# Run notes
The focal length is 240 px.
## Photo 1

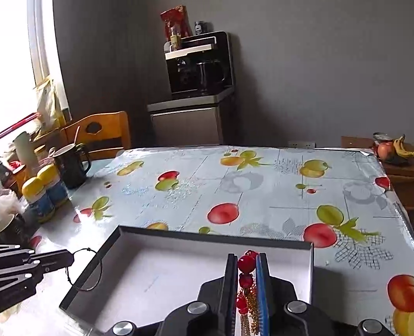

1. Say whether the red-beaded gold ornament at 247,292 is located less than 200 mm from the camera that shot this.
yep
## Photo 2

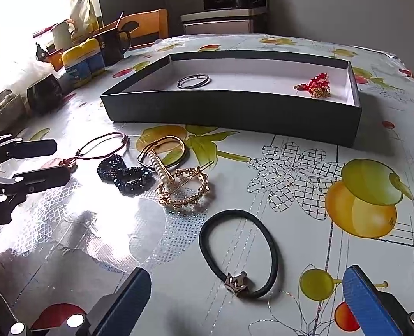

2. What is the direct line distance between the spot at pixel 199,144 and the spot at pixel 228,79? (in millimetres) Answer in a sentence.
The distance is about 162 mm.
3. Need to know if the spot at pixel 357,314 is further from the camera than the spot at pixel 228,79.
nope
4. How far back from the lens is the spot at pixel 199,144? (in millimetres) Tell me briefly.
Estimated at 223 mm.
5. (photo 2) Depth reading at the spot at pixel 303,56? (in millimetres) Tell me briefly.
Depth: 299 mm.
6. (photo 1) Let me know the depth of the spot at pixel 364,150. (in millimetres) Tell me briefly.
512 mm or so.
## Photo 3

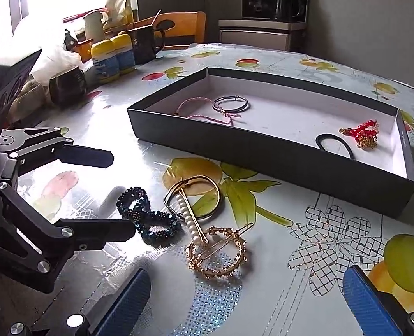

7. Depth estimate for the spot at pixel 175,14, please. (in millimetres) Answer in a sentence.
It's roughly 830 mm from the lens.
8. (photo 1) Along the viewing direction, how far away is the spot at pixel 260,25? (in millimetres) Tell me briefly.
About 1163 mm.
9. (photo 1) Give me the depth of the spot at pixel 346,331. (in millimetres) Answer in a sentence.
The depth is 54 mm.
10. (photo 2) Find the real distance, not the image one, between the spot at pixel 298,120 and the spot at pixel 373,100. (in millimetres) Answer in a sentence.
It's about 163 mm.
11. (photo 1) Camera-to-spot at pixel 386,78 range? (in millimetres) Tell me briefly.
Depth: 1007 mm.
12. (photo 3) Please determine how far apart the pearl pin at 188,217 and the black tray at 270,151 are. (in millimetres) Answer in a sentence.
They're about 83 mm apart.
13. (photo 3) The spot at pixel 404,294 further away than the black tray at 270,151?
nope
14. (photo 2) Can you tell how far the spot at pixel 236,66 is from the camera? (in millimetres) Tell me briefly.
Looks like 355 mm.
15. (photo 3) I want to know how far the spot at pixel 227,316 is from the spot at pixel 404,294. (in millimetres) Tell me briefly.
approx 120 mm
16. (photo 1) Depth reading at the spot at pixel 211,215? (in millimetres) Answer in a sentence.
Its depth is about 406 mm.
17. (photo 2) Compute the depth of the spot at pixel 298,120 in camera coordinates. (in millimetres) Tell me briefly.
196 mm.
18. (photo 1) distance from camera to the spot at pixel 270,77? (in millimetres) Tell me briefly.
Around 1287 mm.
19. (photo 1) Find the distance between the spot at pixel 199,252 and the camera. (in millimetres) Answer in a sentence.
The depth is 320 mm.
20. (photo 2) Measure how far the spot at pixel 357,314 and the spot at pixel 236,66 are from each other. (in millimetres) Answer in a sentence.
My estimate is 361 mm.
